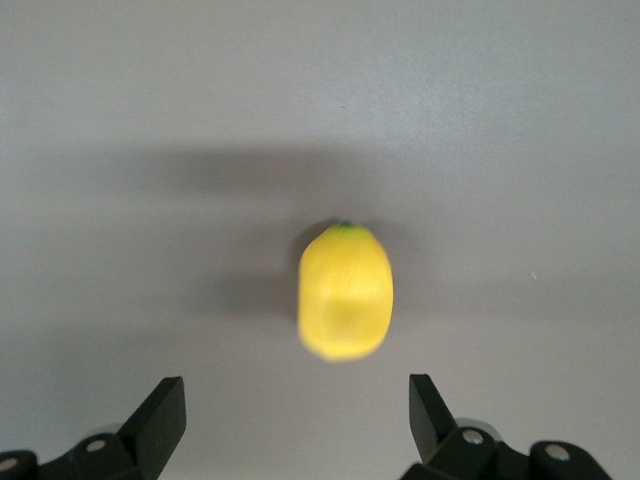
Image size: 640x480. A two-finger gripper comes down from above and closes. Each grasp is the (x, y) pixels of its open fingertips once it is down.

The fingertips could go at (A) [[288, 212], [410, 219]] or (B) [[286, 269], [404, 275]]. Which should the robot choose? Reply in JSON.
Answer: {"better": "B", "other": "slips"}

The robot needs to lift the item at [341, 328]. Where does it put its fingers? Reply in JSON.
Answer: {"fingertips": [[284, 284], [406, 285]]}

